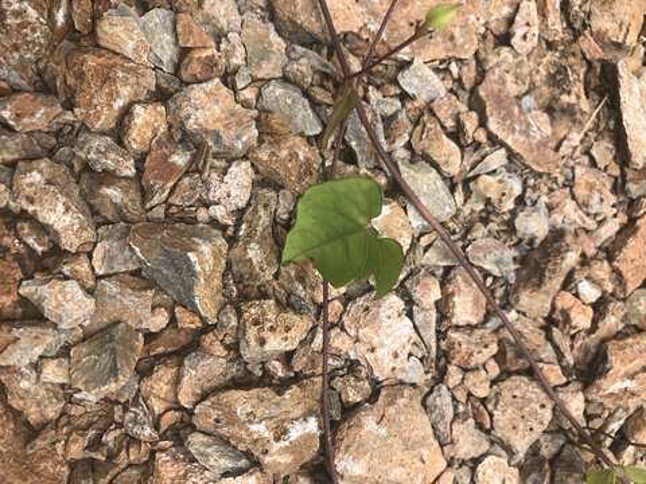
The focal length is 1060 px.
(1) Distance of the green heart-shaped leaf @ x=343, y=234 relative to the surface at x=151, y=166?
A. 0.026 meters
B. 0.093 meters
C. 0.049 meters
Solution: B
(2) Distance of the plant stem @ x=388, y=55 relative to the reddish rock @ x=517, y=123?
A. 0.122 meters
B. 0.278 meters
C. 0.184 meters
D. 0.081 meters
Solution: D
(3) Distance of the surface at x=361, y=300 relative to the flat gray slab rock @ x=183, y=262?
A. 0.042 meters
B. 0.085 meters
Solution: B
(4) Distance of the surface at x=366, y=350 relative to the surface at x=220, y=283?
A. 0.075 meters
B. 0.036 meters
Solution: A
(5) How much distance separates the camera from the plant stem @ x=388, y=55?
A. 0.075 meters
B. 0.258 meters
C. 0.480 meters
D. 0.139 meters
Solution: C
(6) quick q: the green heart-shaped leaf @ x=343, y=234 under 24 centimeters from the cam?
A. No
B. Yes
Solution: A
